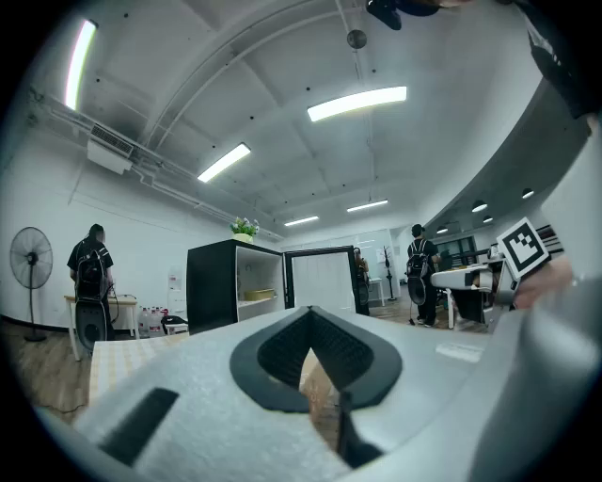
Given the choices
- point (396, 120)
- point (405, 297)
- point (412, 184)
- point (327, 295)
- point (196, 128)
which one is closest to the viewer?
point (327, 295)

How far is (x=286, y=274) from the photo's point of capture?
831 mm

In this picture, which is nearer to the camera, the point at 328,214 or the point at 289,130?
the point at 289,130

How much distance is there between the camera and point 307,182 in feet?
13.50

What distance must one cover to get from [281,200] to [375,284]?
4194 mm

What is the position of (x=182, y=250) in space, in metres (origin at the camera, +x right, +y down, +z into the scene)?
(-2.927, 0.276, 2.855)

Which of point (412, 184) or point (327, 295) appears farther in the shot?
point (412, 184)

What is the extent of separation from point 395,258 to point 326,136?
411.9cm

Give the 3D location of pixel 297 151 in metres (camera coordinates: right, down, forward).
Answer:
(-0.121, -2.032, 2.945)

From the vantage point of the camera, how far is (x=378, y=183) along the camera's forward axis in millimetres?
4088

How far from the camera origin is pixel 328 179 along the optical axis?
13.273 ft

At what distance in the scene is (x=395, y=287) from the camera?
12.415 ft

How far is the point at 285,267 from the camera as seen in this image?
0.85m

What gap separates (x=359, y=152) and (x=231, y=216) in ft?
12.76

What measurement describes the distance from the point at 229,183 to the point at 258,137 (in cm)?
179.0

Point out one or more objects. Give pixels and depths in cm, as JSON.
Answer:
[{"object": "pale tray", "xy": [257, 295], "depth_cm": 65.8}]

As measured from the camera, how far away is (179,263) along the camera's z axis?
2.72 meters

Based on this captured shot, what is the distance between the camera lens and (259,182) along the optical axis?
387.8 centimetres
